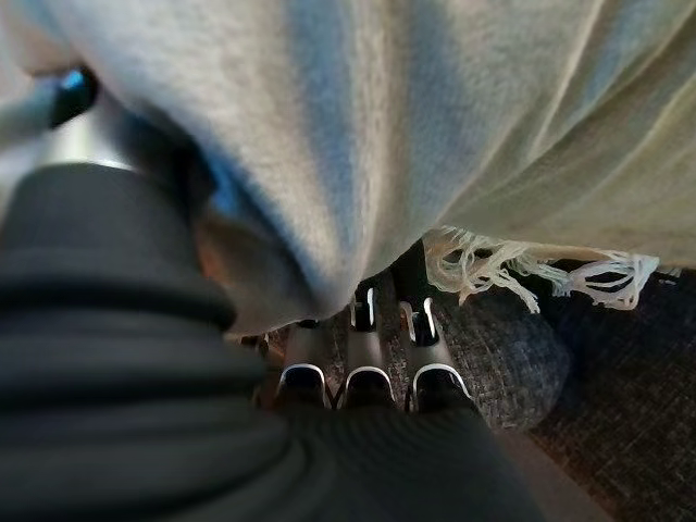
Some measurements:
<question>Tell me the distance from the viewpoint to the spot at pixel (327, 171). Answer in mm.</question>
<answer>Around 65 mm.</answer>
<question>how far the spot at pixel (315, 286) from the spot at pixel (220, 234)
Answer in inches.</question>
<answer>Straight line: 0.9 in.</answer>
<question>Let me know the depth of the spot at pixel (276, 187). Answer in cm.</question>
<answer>6.3 cm from the camera.</answer>
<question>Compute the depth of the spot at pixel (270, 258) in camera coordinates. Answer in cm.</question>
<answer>About 7.3 cm from the camera.</answer>
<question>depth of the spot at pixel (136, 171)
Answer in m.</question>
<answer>The spot at pixel (136, 171) sits about 0.057 m away.</answer>
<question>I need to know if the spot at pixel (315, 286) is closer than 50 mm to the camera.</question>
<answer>no</answer>
